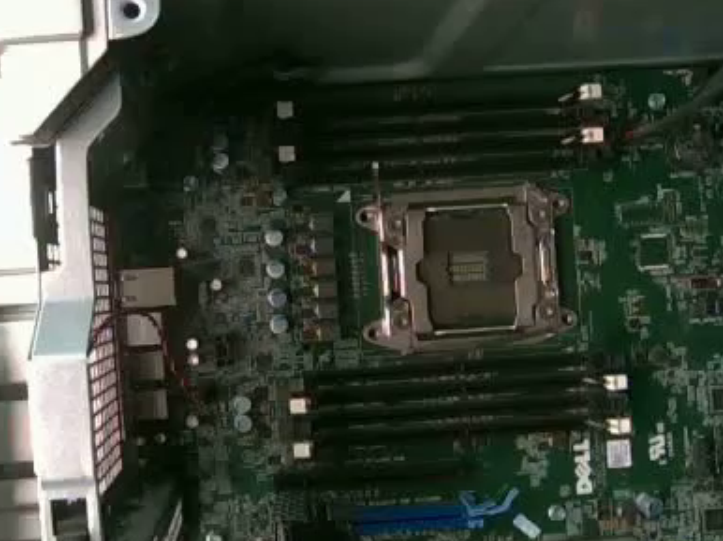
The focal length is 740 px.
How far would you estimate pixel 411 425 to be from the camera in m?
0.356

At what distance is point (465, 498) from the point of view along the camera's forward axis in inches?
14.14

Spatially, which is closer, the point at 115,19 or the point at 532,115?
the point at 115,19

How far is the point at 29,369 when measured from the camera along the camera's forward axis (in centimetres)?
19.4

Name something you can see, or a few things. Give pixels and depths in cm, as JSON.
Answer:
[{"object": "motherboard", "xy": [686, 285], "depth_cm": 37.8}]

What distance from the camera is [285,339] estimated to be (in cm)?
35.2

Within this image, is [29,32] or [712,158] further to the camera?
[712,158]

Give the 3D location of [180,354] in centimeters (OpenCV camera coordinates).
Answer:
(-8.6, 4.0, 34.4)

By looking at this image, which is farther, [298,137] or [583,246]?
[583,246]

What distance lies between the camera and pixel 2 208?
352 millimetres

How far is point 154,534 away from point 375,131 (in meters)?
0.206

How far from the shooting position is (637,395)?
0.374 meters

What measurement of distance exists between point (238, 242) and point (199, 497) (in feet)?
0.405

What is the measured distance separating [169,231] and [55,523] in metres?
0.175

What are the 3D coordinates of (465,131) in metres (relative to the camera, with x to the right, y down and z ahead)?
(0.049, -0.067, 0.364)

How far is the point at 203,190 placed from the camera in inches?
13.72

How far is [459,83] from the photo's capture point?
0.364 metres

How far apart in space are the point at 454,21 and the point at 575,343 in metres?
0.167
